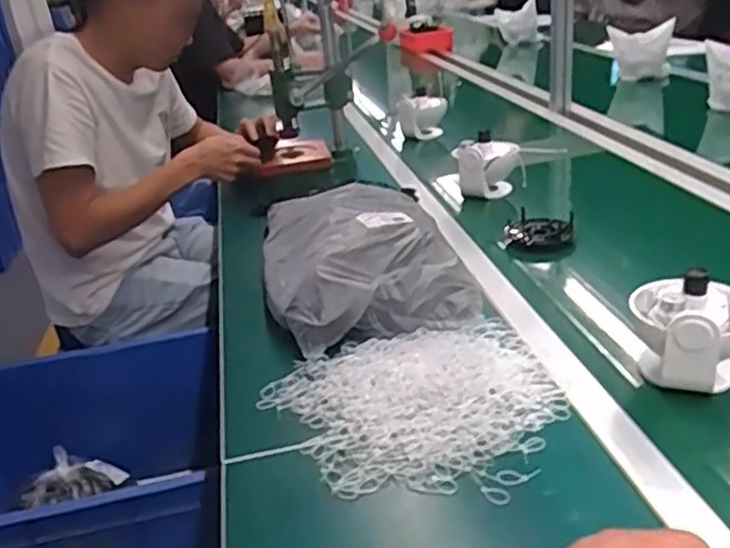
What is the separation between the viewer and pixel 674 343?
2.229ft

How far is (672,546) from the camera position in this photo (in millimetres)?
334

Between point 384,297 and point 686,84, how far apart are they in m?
1.549

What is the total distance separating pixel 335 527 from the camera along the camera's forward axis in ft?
1.968

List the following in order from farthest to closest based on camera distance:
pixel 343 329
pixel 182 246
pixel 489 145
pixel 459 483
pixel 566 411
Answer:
pixel 182 246 → pixel 489 145 → pixel 343 329 → pixel 566 411 → pixel 459 483

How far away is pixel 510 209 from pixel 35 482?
95.4cm

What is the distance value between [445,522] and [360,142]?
1.028 m

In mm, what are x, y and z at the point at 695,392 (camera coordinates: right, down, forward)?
(331, 119, 713)

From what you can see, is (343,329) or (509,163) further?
(509,163)

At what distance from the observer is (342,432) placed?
2.289 feet

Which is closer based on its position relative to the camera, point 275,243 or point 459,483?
point 459,483

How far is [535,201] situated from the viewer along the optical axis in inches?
67.02

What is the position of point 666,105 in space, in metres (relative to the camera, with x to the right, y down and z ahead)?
(0.859, -0.481, 2.027)

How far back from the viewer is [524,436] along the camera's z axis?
664 millimetres

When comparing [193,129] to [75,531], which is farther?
[193,129]

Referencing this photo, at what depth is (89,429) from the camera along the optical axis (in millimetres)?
1311

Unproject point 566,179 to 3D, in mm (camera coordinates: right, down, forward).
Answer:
(479, -224, 1692)

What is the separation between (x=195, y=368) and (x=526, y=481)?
0.825 meters

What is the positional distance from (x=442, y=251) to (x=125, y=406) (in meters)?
0.715

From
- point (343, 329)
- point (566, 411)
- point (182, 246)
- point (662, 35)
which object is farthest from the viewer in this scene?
point (662, 35)

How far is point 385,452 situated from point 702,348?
0.312 meters

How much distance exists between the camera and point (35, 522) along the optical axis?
89.6 centimetres

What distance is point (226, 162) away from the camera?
1328 millimetres
